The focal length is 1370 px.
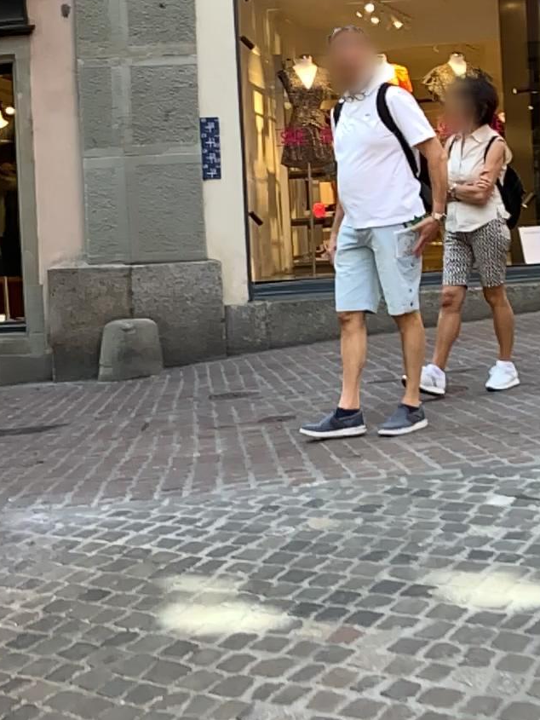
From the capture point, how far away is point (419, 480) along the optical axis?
15.7ft

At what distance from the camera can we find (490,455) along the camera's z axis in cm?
497

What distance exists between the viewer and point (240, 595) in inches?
155

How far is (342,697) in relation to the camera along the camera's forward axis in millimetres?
3269

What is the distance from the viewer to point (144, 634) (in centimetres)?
380

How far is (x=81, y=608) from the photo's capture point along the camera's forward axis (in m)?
4.04

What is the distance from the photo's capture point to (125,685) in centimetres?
351
